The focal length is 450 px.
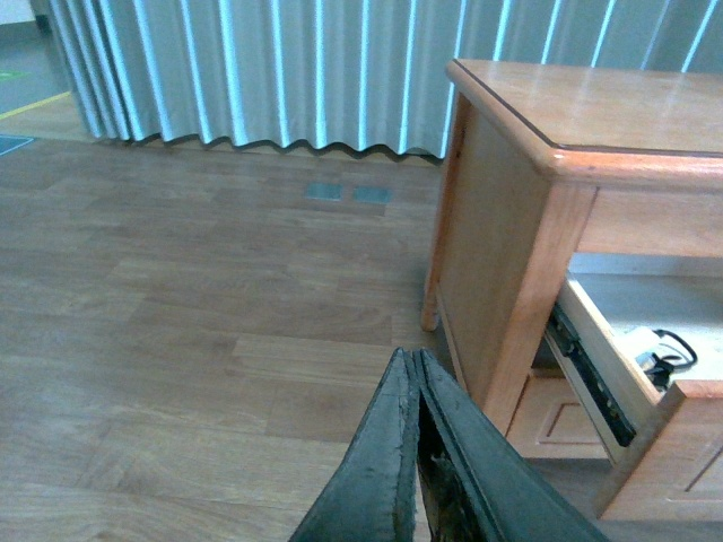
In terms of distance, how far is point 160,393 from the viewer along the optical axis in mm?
807

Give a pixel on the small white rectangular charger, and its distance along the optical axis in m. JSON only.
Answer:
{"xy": [643, 342], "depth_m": 0.420}

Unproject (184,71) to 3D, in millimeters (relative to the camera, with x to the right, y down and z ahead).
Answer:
(-703, -821, 1784)

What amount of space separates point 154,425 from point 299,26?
1.506 metres

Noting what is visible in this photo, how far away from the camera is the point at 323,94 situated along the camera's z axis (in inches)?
71.72

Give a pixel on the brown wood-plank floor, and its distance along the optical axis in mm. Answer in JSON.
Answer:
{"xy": [171, 317], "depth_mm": 986}

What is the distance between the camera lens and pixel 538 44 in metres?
1.613

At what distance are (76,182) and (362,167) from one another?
106.7 centimetres

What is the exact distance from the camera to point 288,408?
0.787 m

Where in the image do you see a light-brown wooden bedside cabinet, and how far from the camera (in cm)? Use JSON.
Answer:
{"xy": [497, 216], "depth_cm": 50.7}

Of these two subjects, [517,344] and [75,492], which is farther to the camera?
[75,492]

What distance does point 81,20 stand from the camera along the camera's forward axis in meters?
1.654

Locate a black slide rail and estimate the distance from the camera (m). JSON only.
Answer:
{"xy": [590, 364], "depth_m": 0.377}

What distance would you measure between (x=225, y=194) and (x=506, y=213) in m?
1.282

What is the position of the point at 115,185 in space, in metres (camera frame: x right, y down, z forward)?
(-0.887, -0.332, 1.618)

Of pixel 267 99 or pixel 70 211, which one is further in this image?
pixel 267 99

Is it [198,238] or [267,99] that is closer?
[198,238]

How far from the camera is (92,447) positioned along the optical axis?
0.710 meters

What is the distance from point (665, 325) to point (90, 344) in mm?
980

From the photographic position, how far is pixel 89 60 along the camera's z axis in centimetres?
173.8

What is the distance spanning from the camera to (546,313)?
43.5 centimetres
